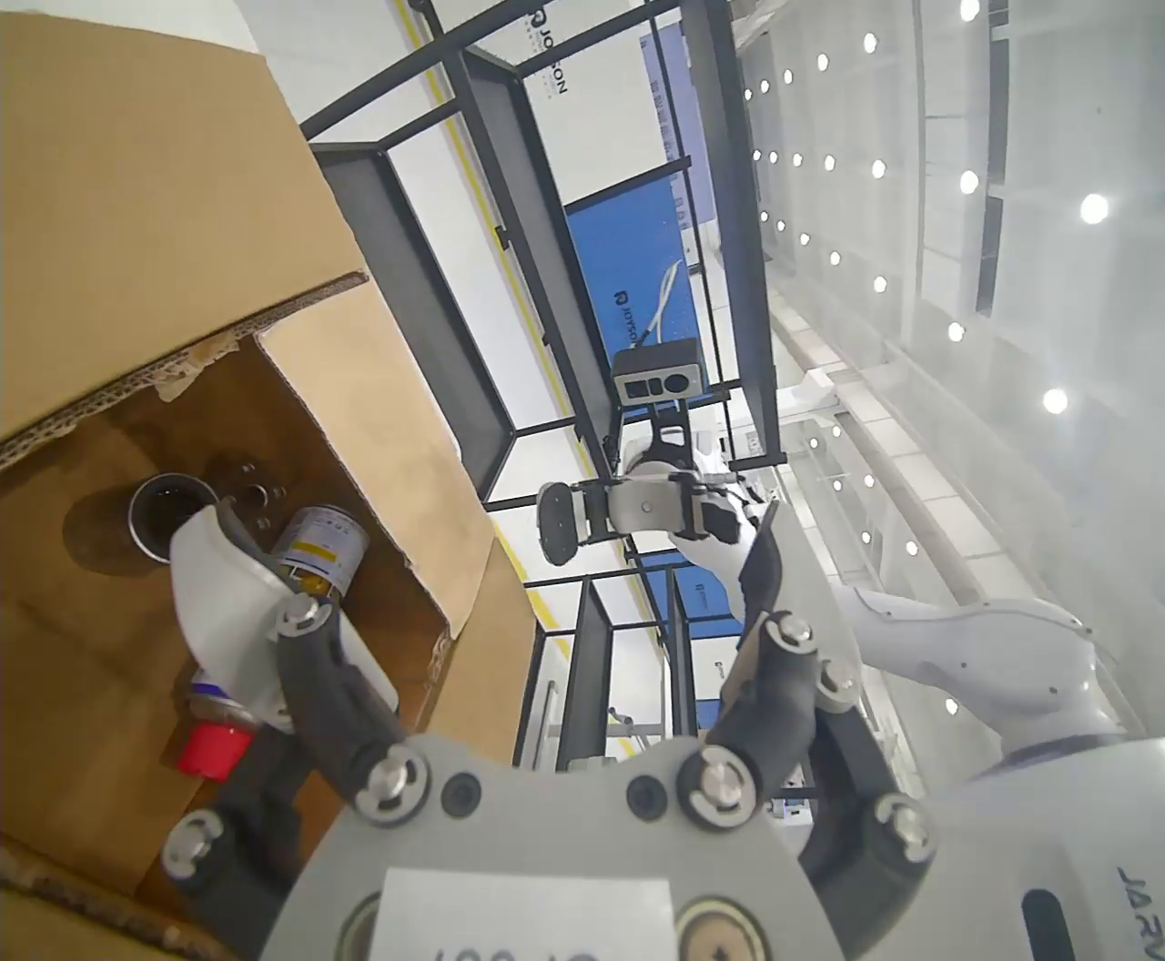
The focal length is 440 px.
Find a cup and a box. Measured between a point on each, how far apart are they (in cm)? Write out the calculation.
Cup: at (168, 513), depth ≈ 23.4 cm
Box: at (136, 182), depth ≈ 15.0 cm
Gap across the image ≈ 14.3 cm
Depth gap = 23.4 - 15.0 = 8.4 cm
Distance = sqrt(gap across the image^2 + depth gap^2) = sqrt(14.3^2 + 8.4^2) = 16.6 cm
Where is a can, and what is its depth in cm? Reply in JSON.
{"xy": [319, 551], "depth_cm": 32.6}
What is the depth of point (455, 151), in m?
2.398
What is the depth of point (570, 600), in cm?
258.9
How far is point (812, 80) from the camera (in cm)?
402.4
